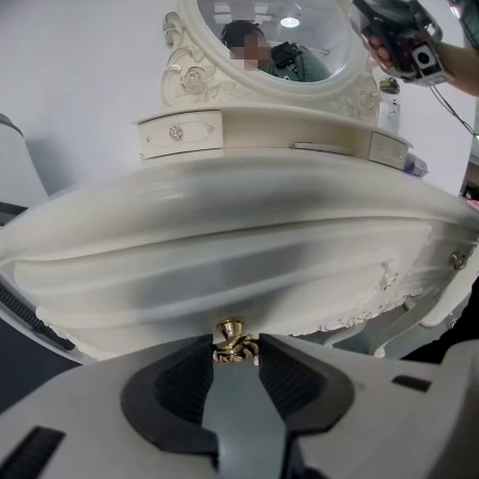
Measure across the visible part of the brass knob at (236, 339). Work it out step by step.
Real size: about 2.6 cm
Edges: (235, 361), (238, 318)
Apparent size = sqrt((238 - 235)^2 + (361 - 318)^2) = 43 px
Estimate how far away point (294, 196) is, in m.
0.066
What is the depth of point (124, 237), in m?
0.063
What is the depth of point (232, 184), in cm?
6.1
